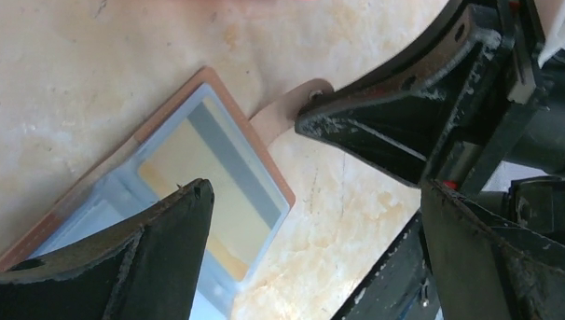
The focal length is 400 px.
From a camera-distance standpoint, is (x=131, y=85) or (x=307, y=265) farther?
(x=307, y=265)

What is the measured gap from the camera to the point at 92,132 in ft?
0.56

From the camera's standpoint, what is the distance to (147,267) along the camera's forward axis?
0.10 meters

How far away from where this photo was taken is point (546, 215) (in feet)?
1.25

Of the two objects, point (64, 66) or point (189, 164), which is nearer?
point (64, 66)

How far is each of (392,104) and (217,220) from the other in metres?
0.10

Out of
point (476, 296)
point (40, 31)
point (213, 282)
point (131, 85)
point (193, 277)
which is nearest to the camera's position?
point (476, 296)

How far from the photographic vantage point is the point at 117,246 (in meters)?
0.09

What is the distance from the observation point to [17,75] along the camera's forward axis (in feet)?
0.49

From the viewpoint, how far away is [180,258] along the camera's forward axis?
4.67 inches

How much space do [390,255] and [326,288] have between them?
0.334ft

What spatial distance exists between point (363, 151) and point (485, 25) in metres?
0.10

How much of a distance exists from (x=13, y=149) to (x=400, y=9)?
366 mm

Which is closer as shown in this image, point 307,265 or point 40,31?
point 40,31

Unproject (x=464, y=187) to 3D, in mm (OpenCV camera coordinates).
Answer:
(89, 14, 191)

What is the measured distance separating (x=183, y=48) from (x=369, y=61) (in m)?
0.20

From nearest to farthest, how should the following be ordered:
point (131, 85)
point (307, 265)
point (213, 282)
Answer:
point (131, 85)
point (213, 282)
point (307, 265)

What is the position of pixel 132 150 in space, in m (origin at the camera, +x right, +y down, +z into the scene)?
(-0.065, -0.004, 0.182)

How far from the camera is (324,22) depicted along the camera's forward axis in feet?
0.98

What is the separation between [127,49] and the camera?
0.596 ft

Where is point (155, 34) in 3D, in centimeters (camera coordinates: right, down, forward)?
(-6.0, -6.0, 19.2)

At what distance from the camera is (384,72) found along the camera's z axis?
20.2 centimetres

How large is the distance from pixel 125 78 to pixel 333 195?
0.17 metres
